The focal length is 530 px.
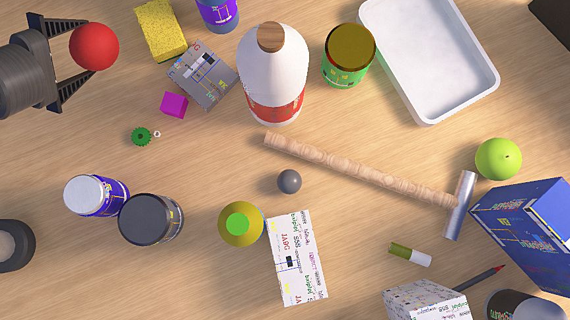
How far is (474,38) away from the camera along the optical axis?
0.850 meters

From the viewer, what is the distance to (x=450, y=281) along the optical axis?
837mm

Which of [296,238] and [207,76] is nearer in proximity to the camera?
[296,238]

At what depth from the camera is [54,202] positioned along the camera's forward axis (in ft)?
2.791

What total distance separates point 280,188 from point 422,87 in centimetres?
28.6

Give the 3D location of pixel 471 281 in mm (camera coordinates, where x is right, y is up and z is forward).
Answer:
(290, -188, 828)

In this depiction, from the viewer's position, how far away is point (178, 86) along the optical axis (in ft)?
2.848

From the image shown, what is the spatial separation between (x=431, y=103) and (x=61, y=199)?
0.615m

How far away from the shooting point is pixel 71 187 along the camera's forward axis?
726mm

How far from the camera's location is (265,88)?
628 millimetres

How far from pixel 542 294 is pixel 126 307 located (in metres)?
0.650

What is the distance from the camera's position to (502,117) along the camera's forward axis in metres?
0.867

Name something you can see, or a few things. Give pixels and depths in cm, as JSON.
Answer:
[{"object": "gear", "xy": [137, 135], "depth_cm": 85.2}, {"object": "box", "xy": [203, 75], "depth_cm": 84.7}, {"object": "pen", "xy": [477, 279], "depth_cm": 82.8}, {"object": "tray", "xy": [428, 53], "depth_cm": 87.6}]

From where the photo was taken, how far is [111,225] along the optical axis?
2.778 ft

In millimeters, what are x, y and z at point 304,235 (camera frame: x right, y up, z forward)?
(28, -108, 764)

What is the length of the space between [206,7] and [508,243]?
22.24 inches
